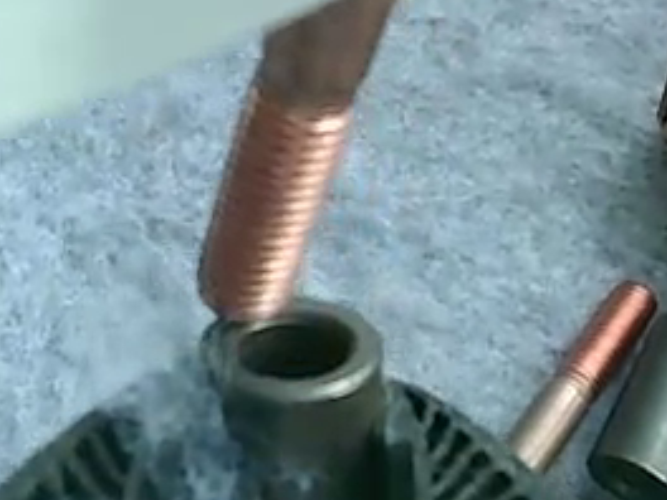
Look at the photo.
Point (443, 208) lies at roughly 246 millimetres from the camera.
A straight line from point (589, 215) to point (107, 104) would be 113 millimetres long.
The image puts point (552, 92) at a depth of 262 millimetres.
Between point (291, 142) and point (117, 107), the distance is 176 millimetres.
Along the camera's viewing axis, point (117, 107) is 265 millimetres out.
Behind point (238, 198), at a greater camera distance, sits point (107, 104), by 162 millimetres.
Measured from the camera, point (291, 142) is 97 millimetres away.
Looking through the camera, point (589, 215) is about 244 millimetres away.
